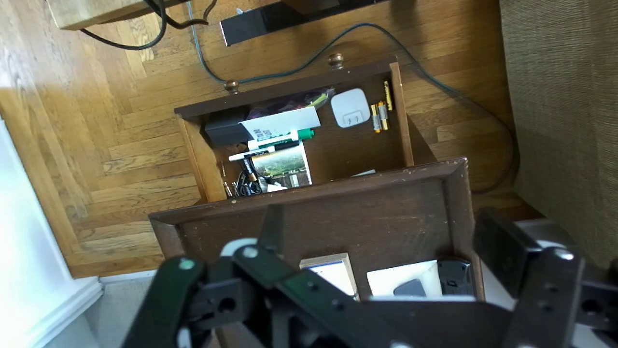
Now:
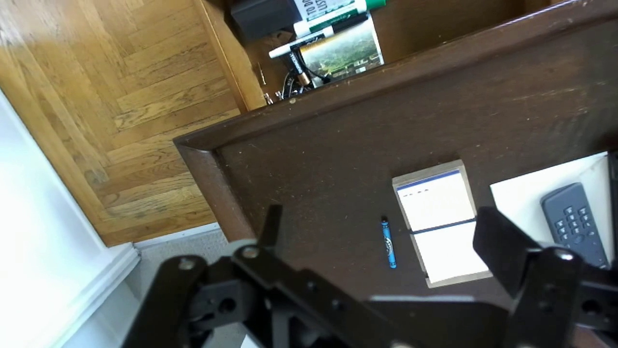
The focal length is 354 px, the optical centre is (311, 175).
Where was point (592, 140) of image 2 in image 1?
[429, 251]
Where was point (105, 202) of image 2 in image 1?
[80, 236]
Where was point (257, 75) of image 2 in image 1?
[219, 169]
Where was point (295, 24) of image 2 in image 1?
[249, 141]
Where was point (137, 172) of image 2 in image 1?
[115, 212]
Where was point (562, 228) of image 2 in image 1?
hidden
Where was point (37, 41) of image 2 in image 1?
[48, 91]
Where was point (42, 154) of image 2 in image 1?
[30, 186]
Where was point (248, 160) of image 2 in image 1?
[201, 234]
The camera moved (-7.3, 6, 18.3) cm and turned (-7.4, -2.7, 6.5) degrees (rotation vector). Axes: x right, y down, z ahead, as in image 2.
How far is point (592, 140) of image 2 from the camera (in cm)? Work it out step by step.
In image 1: (429, 251)
Lens distortion: small
Without the rotation = (429, 251) rotated by (7.4, 2.7, -6.5) degrees = (451, 191)
Disparity in x = 451 - 592 = -141 px
Pixels from centre = 451 - 311 = 140 px
Depth = (focal length · move right - pixels from centre · move ahead) / disparity = (354 · (-7.3) - 140 · 18.3) / (-141) = (-2584.2 - 2562) / (-141) = -5146.2 / (-141) = 36.5 cm
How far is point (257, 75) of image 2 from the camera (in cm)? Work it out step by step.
In image 1: (219, 169)
Lens distortion: small
Without the rotation = (219, 169) rotated by (7.4, 2.7, -6.5) degrees = (233, 133)
Disparity in y = 133 - 75 = 58 px
Pixels from centre = 133 - 175 = -42 px
Depth = (focal length · move down - pixels from centre · move ahead) / disparity = (354 · 6 - (-42) · 18.3) / 58 = (2124 - (-768.6)) / 58 = 2892.6 / 58 = 49.9 cm
